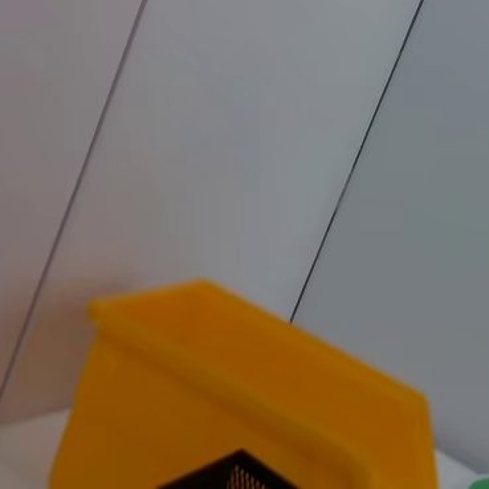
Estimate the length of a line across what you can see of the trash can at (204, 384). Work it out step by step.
Actual size: about 20.9 cm
Endpoints: (77, 384), (402, 384)
Size in the image = 402 - 77 = 325 px
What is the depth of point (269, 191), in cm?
70.9
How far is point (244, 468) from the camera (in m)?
0.393
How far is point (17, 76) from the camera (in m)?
0.422
